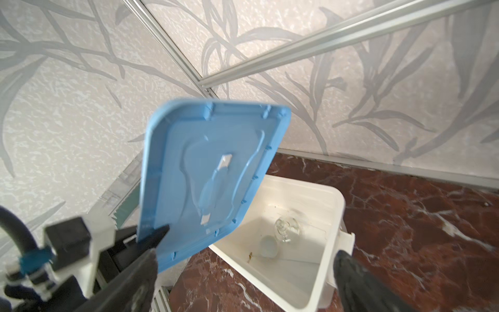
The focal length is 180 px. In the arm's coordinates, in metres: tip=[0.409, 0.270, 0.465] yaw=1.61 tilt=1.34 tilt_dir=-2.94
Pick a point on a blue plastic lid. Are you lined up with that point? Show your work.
Blue plastic lid: pixel (216, 167)
Where the gripper would land if lowered straight down: below the picture
Gap right in the picture ≈ -0.089 m
Gap up in the picture ≈ 0.159 m
Picture right, in the arm's axes = (cos(yaw), sin(yaw)) = (cos(1.61), sin(1.61)) = (-0.039, 0.999)
Picture up, in the arm's axes = (-sin(yaw), cos(yaw)) = (-0.999, -0.039)
Move = gap right * picture right + gap up * picture up = -0.089 * (-0.039, 0.999) + 0.159 * (-0.999, -0.039) = (-0.155, -0.095) m
Target = tip + move = (0.409, 0.270) + (-0.155, -0.095) = (0.254, 0.175) m
Distance to move = sqrt((-0.155)^2 + (-0.095)^2) = 0.182 m
Lined up (within 0.02 m)? 0.182 >= 0.02, so no
